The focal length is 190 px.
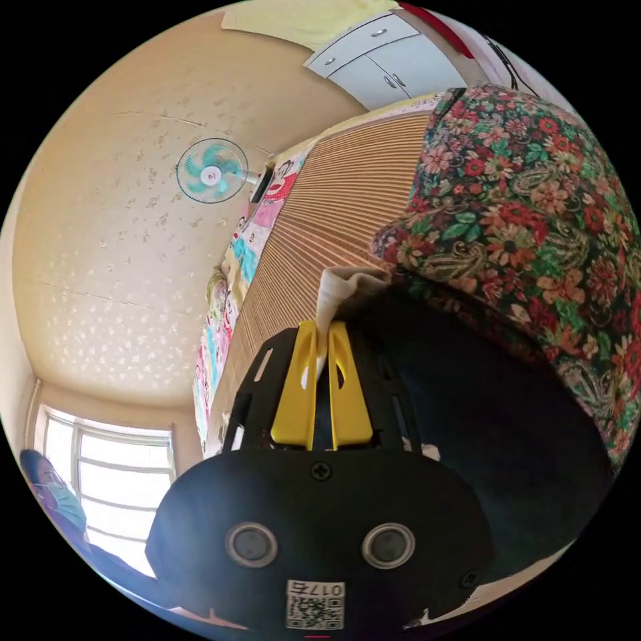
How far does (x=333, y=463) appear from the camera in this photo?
4.6 centimetres
